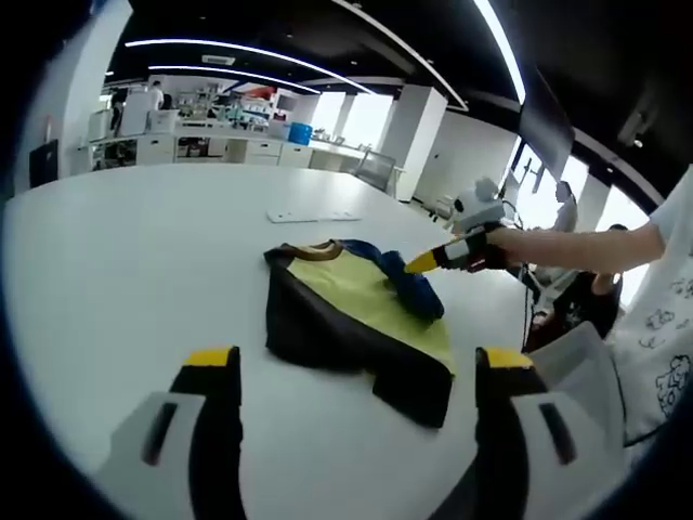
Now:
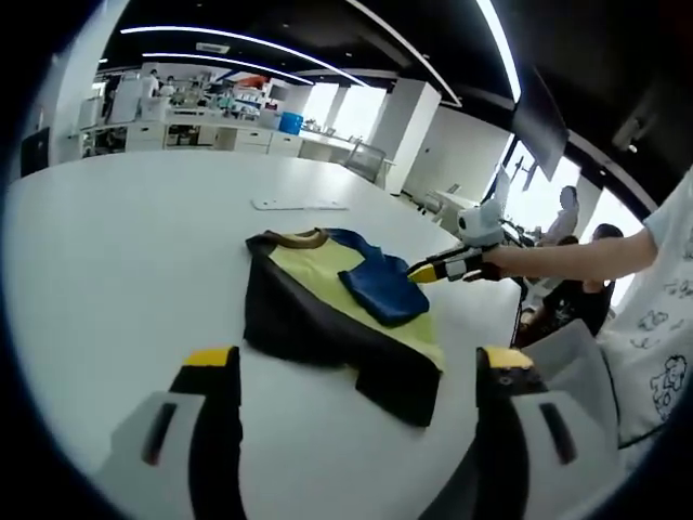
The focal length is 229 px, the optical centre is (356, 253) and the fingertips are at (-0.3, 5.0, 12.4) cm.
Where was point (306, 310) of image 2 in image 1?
[324, 319]
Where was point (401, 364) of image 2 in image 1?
[415, 369]
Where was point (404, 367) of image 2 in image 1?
[418, 372]
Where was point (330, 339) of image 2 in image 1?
[346, 346]
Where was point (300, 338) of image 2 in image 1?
[317, 346]
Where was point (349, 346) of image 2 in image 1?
[364, 352]
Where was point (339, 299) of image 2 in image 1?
[354, 308]
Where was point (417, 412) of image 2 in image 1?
[431, 414]
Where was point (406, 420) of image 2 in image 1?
[420, 422]
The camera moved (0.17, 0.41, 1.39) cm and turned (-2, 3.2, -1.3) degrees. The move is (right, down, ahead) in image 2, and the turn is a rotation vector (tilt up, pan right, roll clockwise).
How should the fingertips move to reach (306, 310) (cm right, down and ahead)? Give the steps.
Match in image 1: (324, 319)
Lens distortion: small
With the camera's turn undone = (324, 319) rotated by (2, -3.2, 1.3) degrees = (310, 310)
Parallax in x = 310 - 306 = 4 px, too small to triangulate
Depth ≈ 25.3 cm
Right of the camera ≈ -5.7 cm
Down from the camera ≈ 6.6 cm
From the fingertips = (right, down, depth) - fingertips = (-5.7, 6.6, 25.3) - (-0.3, 5.0, 12.4) = (-5.4, 1.6, 12.9) cm
Would closing now pinch that exact spot? no
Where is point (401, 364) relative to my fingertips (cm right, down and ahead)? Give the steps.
Match in image 1: (415, 369)
Lens distortion: too large to triangulate
Depth ≈ 21.8 cm
Right of the camera ≈ 4.7 cm
Down from the camera ≈ 11.7 cm
From the fingertips = (right, down, depth) - fingertips = (4.7, 11.7, 21.8) - (-0.3, 5.0, 12.4) = (5.0, 6.7, 9.4) cm
Would closing now pinch that exact spot? no
